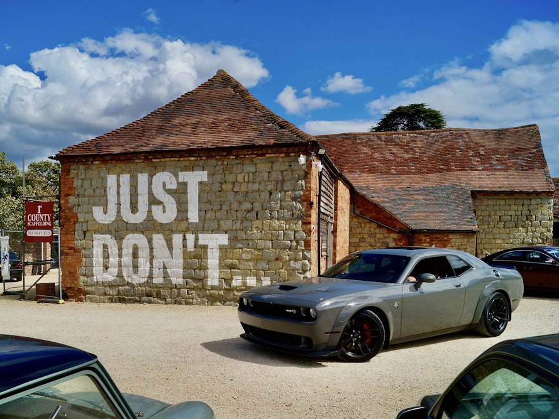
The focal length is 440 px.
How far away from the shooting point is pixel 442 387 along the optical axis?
4.80 meters

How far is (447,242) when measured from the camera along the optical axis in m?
17.2

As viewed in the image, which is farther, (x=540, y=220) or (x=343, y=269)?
(x=540, y=220)

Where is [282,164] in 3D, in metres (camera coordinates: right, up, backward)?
(0.06, 1.06, -10.52)

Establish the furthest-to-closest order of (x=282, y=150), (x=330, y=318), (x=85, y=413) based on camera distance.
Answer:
(x=282, y=150)
(x=330, y=318)
(x=85, y=413)

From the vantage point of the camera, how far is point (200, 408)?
8.22 ft

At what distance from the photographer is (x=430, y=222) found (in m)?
17.8

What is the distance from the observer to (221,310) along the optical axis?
33.5 ft

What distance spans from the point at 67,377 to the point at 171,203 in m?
9.64

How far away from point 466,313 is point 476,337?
77 cm

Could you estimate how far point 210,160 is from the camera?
36.2 ft

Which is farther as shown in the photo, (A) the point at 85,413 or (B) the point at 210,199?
(B) the point at 210,199

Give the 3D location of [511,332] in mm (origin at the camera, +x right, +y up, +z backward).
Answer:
(3993, -2121, -7651)

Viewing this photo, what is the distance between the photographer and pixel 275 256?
412 inches

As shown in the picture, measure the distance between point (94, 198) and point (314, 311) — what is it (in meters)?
8.40

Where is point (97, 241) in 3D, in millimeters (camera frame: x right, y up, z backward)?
(-4786, -841, -11594)

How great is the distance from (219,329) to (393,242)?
11.7 meters

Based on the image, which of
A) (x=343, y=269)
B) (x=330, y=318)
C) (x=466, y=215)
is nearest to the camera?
(x=330, y=318)

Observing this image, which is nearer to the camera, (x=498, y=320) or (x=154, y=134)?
(x=498, y=320)

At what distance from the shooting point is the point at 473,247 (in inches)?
666

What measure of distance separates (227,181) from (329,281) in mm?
5219

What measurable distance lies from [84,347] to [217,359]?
7.36 feet

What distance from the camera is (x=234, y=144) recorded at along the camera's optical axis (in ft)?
35.2
